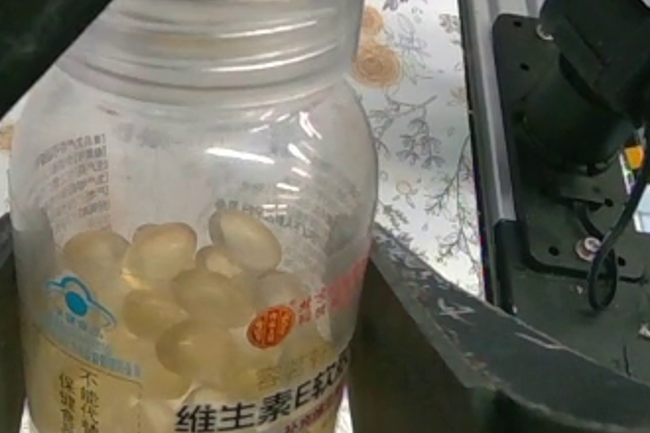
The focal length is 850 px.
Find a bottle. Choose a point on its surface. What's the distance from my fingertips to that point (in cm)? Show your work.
Where the fingertips would meet: pixel (186, 233), depth ≈ 14.9 cm
Bottle: pixel (192, 162), depth ≈ 9.4 cm
Forward = object depth − fingertip depth = 9.4 − 14.9 = -5.5 cm
Right of the fingertips ≈ 0.1 cm
Down from the fingertips ≈ -1.5 cm
Straight-line distance = √(forward² + right² + down²) = √((-5.5)² + 0.1² + (-1.5)²) = 5.7 cm
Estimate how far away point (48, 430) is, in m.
0.12
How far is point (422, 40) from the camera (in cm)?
58.8
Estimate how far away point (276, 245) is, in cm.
9.9
